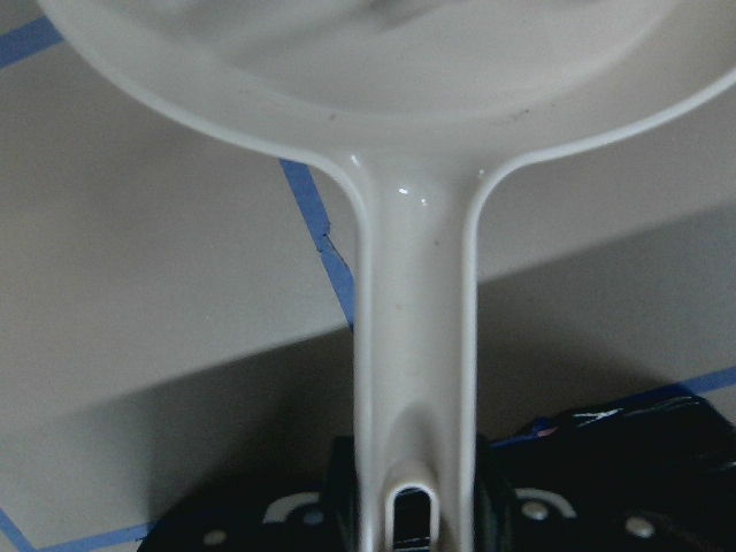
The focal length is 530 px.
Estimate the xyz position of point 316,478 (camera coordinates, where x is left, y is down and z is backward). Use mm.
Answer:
(27, 104, -276)

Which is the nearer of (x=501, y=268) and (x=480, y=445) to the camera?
(x=480, y=445)

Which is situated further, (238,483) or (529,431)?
(238,483)

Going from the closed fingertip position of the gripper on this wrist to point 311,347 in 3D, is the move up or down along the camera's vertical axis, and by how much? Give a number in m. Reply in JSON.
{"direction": "up", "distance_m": 0.025}

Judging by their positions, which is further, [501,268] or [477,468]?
[501,268]

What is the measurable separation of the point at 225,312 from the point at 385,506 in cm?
13.6

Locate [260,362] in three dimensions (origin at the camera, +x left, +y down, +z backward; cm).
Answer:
(5.1, 4.0, -25.0)

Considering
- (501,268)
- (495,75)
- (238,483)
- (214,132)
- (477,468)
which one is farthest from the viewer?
(238,483)

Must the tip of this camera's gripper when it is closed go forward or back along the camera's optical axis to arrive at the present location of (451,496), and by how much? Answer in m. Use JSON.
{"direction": "back", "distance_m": 0.026}

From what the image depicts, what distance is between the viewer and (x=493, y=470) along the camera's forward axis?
134 mm

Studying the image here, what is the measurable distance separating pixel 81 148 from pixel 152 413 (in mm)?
129

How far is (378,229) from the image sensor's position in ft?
0.476

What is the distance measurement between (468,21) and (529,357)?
0.473 feet

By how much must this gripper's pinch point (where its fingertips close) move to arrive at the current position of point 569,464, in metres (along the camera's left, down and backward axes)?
(-0.073, 0.022, -0.067)

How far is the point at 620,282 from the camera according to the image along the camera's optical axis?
0.229 metres

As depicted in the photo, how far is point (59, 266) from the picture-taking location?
0.235 metres

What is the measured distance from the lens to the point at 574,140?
15.2 centimetres

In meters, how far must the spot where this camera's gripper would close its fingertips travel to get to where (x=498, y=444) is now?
0.108

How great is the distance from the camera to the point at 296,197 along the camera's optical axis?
21.9 centimetres

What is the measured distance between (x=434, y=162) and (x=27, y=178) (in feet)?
0.575

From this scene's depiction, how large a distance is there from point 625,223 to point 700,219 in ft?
0.099

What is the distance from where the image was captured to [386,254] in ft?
0.475

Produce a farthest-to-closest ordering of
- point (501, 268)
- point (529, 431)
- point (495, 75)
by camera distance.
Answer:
point (529, 431) > point (501, 268) > point (495, 75)

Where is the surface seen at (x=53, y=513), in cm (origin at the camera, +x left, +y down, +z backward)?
(17.4, 13.0, -29.3)

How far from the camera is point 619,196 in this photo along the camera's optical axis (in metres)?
0.214

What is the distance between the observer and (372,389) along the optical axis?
5.35 inches

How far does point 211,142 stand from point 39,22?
0.074m
